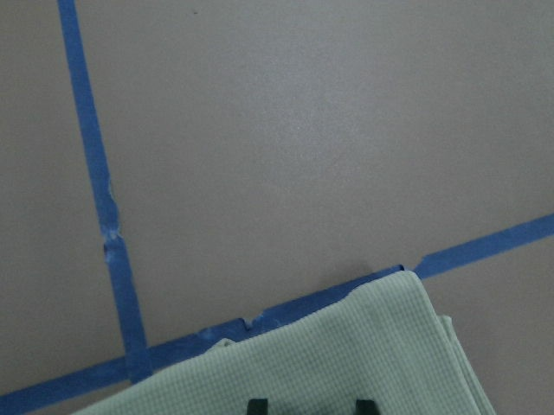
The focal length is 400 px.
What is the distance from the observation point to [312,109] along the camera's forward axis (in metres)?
0.222

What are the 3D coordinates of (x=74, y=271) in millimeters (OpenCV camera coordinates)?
(-95, 31, 188)

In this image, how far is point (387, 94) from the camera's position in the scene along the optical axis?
0.226 meters

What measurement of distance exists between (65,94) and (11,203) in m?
0.067

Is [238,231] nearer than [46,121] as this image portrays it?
Yes

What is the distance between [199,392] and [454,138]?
0.177 meters

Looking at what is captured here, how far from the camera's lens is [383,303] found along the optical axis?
164mm

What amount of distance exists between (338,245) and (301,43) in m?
0.125

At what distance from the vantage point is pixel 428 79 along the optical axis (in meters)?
0.230

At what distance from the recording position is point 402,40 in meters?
0.240

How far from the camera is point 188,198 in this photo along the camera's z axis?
0.202 metres

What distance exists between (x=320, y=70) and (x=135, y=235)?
0.450 feet

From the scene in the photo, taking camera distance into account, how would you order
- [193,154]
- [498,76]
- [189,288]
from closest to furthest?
[189,288], [193,154], [498,76]

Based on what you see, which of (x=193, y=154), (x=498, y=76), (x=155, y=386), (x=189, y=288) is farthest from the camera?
(x=498, y=76)

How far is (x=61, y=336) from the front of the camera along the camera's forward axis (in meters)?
0.177

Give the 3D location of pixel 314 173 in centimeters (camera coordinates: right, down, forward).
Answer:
(1.9, -1.7, 20.8)

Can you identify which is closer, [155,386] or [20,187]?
[155,386]

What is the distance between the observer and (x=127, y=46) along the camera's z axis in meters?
0.236

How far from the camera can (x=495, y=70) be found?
233mm

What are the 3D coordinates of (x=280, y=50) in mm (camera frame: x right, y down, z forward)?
(2, -92, 236)

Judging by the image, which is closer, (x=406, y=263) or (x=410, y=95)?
(x=406, y=263)

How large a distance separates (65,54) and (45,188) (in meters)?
0.085
